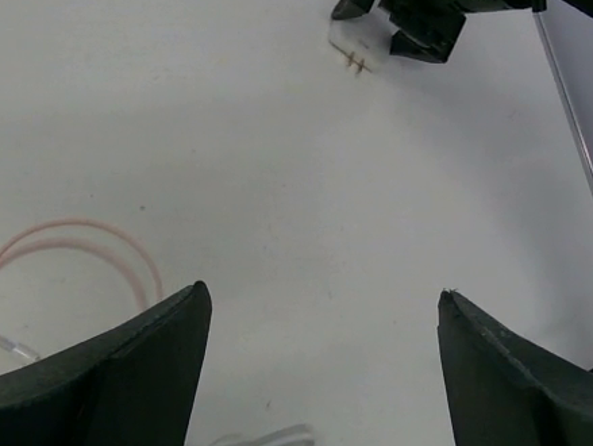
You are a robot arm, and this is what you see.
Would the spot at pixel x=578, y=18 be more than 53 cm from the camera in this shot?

yes

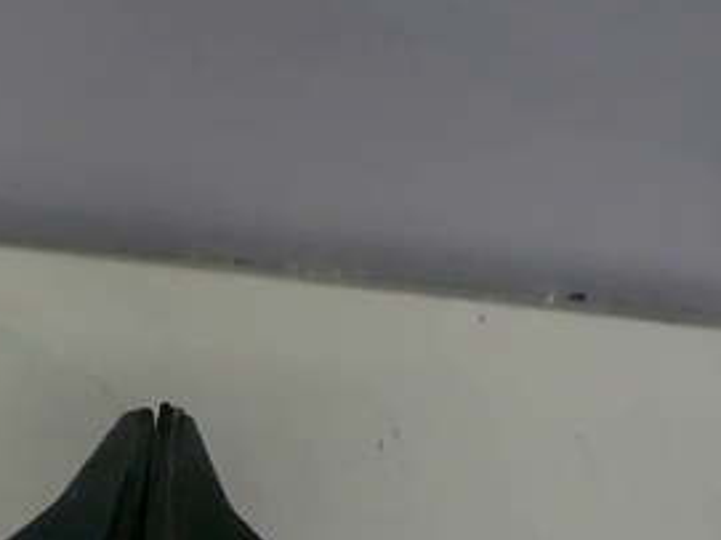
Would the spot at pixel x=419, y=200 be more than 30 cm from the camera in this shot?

no

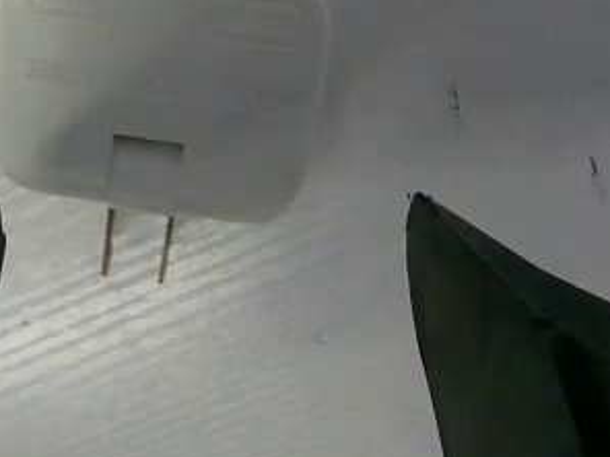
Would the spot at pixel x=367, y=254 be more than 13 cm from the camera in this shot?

yes

